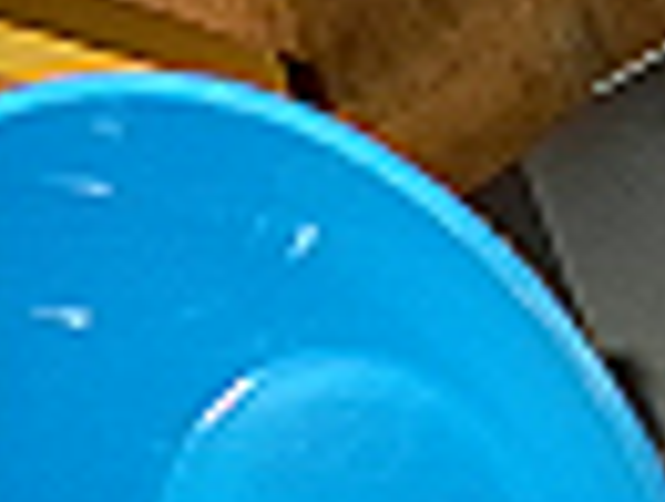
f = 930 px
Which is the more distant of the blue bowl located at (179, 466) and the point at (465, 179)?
The point at (465, 179) is the farther one.
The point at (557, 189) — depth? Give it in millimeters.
About 639 millimeters.
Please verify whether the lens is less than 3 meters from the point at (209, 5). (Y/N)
Y.
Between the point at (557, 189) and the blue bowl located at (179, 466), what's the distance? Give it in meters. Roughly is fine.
Around 0.48 meters.
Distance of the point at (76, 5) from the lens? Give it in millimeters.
Its depth is about 909 millimeters.
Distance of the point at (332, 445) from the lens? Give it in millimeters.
About 183 millimeters from the camera.
